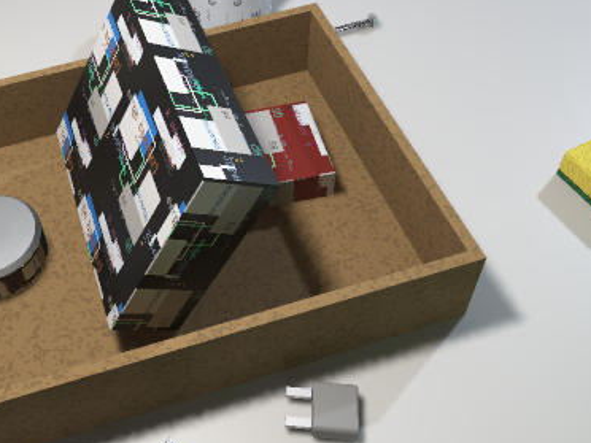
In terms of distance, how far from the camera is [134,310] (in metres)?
0.57

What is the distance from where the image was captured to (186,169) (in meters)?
0.51

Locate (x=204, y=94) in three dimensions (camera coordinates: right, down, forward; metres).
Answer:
(-0.063, -0.087, 0.550)

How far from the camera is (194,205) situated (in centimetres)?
50.3

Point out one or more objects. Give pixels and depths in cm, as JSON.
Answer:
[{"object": "box", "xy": [159, 161], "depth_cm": 53.4}]

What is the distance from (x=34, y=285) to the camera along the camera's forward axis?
0.63 meters

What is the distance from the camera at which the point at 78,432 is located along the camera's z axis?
0.56m

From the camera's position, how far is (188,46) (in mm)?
584

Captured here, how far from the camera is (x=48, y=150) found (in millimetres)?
717

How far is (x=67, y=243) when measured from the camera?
65.5 centimetres

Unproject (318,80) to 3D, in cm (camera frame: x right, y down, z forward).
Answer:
(2.1, -13.4, 77.0)
